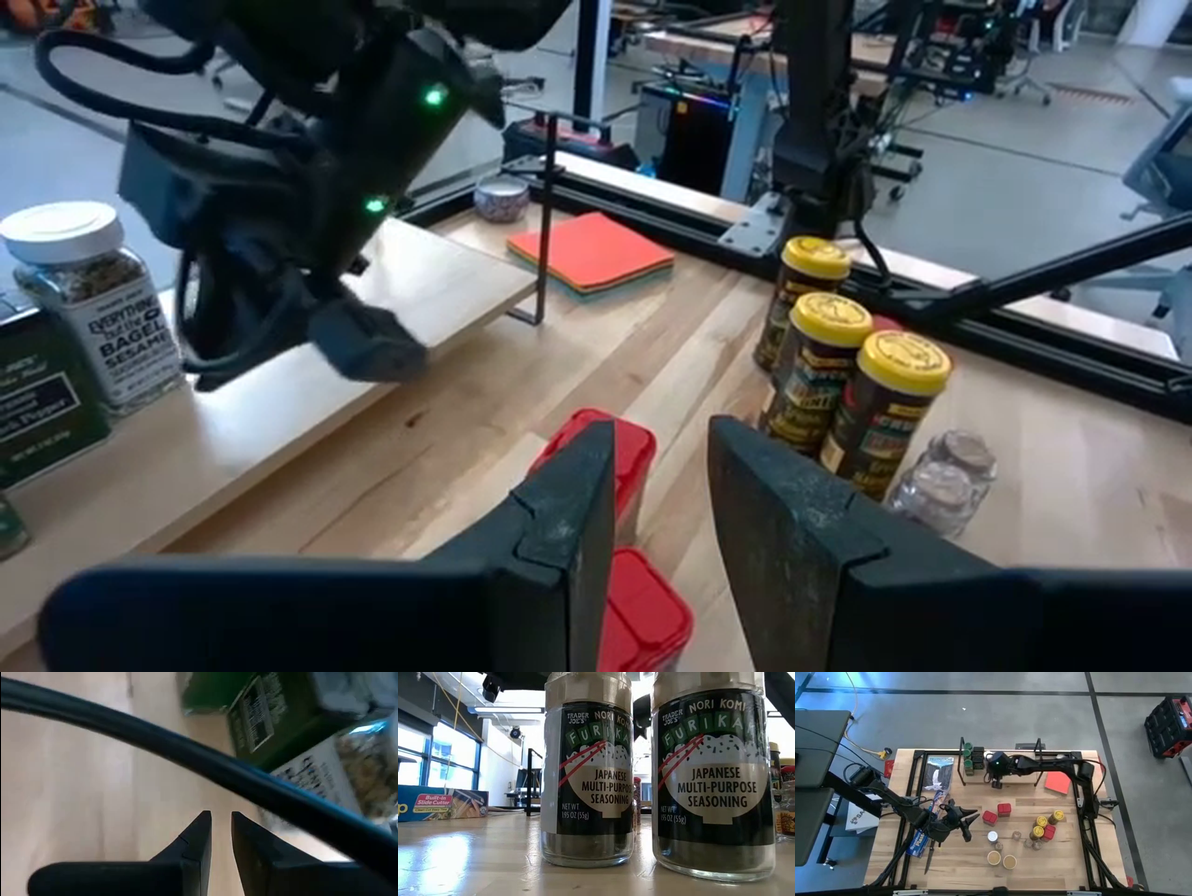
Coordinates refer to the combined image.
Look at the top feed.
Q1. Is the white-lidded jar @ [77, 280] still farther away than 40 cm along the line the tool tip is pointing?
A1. no

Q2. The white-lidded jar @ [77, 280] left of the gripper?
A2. yes

